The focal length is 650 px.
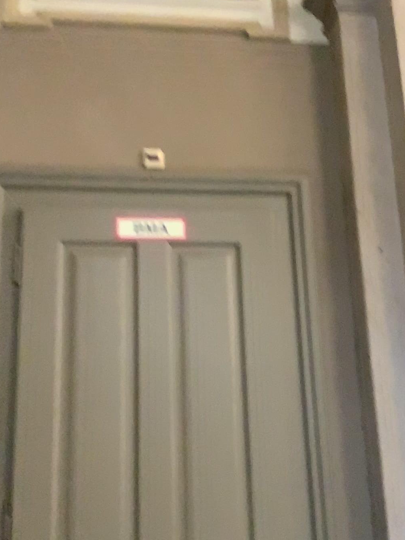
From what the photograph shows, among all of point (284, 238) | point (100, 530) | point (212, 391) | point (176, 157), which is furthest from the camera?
point (176, 157)

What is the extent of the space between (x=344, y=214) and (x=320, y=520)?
4.25 feet

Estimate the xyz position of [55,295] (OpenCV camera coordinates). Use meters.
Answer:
(-0.58, 0.10, 2.58)

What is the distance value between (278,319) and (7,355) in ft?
3.53

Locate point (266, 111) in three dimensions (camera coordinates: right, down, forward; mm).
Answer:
(301, -740, 3063)

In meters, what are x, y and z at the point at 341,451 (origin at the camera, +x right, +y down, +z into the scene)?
(0.57, 0.74, 2.57)

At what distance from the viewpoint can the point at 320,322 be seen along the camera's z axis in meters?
2.70

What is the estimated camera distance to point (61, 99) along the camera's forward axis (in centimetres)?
297

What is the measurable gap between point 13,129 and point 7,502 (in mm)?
1569

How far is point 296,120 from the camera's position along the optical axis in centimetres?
307

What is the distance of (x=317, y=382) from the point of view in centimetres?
258

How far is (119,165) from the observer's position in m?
2.88

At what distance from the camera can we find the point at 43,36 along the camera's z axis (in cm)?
307

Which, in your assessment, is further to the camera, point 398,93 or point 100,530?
point 398,93

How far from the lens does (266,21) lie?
10.4ft

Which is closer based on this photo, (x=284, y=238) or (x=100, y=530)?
(x=100, y=530)

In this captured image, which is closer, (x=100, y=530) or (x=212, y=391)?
(x=100, y=530)

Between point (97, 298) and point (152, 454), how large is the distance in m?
0.65

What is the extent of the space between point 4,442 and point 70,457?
0.25 meters

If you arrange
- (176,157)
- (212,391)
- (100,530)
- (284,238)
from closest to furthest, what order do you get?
1. (100,530)
2. (212,391)
3. (284,238)
4. (176,157)

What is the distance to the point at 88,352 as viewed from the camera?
2.54 meters

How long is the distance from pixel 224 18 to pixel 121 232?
1.23m

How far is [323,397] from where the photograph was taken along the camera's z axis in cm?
258
